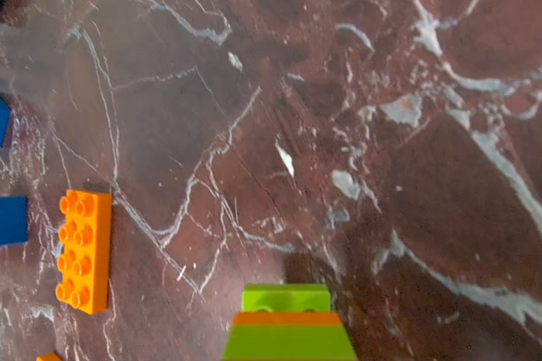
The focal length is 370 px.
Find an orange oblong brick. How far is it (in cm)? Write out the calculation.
Location: (247, 317)
Endpoints: (233, 318), (339, 318)
Size in pixels = 339 - 233 = 106 px
Physical size: about 3.1 cm
Depth = focal length * physical size / size in pixels = 370 * 3.1 / 106 = 10.8 cm
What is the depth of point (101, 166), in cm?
22.1
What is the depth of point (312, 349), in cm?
9.1
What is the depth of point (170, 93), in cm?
18.9
